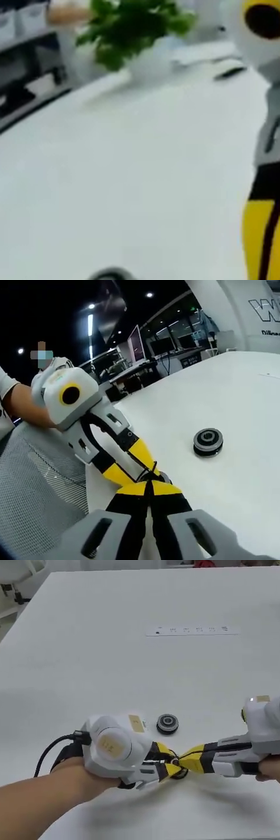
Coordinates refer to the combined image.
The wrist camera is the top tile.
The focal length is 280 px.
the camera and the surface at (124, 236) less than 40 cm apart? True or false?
true
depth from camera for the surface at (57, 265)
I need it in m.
0.224 m
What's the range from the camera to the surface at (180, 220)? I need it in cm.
21.9 cm
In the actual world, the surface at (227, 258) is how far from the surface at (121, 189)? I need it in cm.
15.9 cm
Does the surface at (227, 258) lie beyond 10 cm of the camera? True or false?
true
